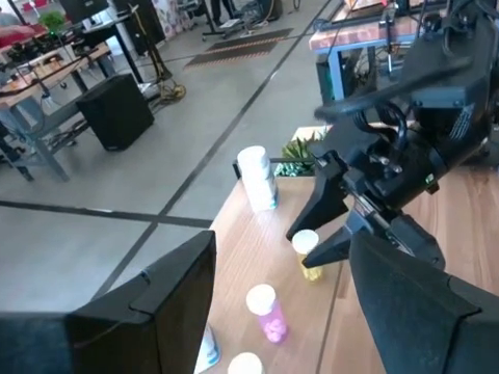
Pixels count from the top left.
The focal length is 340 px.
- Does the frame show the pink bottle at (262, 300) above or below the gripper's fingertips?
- Below.
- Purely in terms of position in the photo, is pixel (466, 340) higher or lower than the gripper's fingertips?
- Lower.
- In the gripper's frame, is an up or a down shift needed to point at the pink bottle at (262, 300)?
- Down.
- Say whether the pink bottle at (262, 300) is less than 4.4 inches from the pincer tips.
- No.
